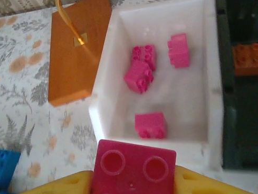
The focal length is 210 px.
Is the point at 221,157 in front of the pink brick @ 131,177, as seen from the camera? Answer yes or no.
no
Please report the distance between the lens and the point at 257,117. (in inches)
8.8 inches, roughly.
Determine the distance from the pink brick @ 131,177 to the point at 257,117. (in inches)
7.8 inches
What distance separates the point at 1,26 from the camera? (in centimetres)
It's 49.2 centimetres away.
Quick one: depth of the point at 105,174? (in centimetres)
8.1 centimetres from the camera.
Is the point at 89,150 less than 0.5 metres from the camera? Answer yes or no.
yes
